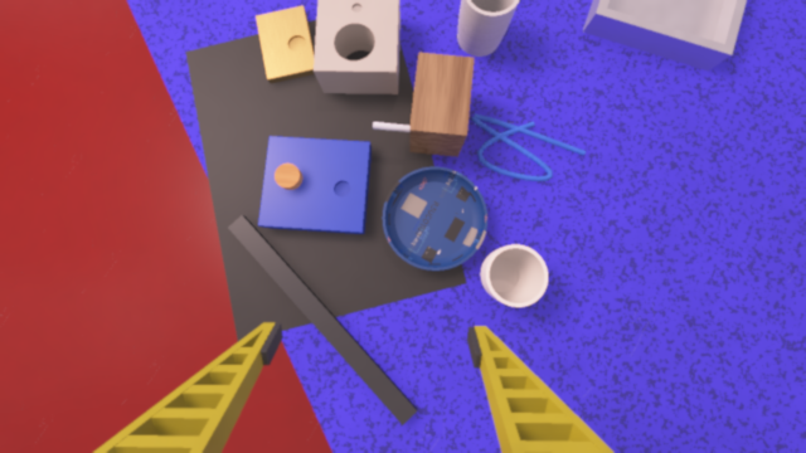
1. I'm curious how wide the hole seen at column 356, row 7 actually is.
~1 cm
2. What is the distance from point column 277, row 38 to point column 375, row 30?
~11 cm
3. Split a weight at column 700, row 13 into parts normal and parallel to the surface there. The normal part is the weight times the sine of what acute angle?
~90°
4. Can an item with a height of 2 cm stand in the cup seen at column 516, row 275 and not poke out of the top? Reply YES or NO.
YES
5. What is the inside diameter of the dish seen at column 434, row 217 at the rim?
~9 cm
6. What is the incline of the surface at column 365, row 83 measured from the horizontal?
~90°
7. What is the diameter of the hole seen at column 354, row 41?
~4 cm
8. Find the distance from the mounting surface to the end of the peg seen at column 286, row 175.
~1 cm
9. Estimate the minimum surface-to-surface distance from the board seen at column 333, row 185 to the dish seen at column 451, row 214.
~2 cm
